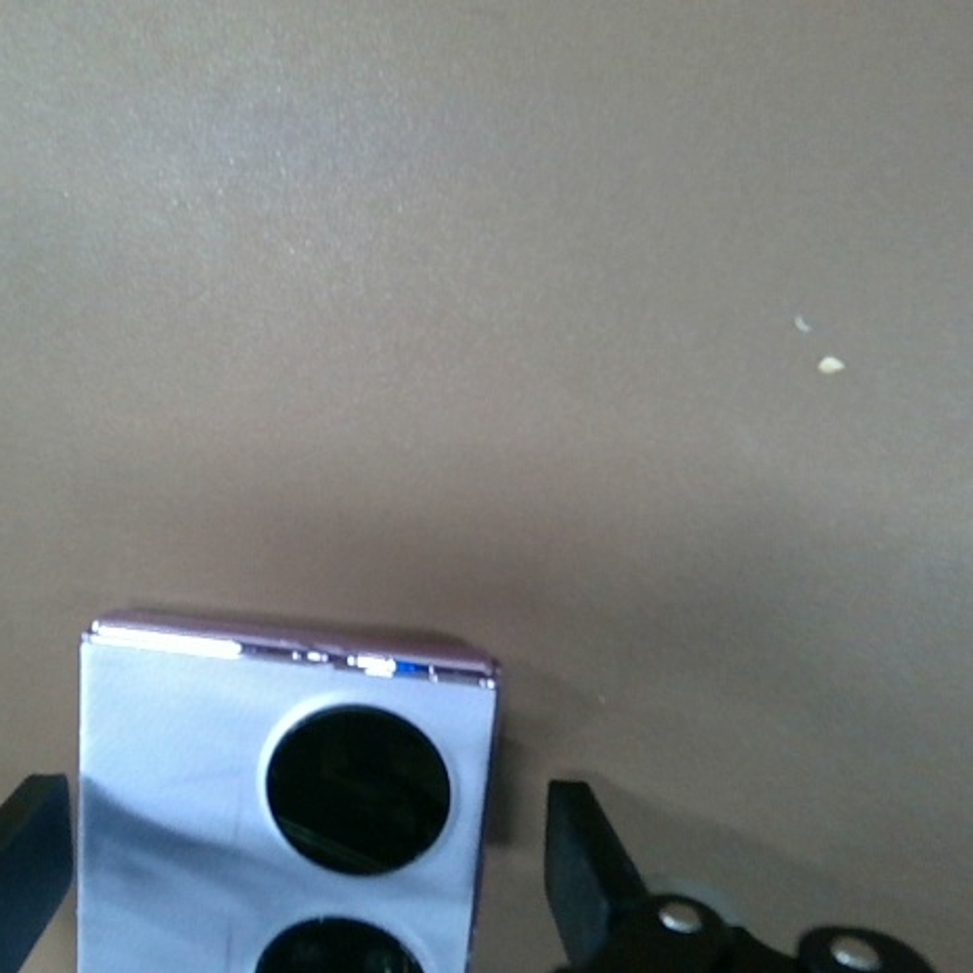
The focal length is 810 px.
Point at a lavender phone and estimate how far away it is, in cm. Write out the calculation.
Location: (287, 817)
Endpoints: (81, 807), (483, 812)
Span in pixels = sqrt((483 - 81)^2 + (812 - 807)^2) = 402 px
Real span ≈ 7.1 cm
Depth = focal length * real span / span in pixels = 810 * 7.1 / 402 = 14.3 cm
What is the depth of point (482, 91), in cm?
13.7
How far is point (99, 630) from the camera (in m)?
0.143
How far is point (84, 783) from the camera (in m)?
0.144
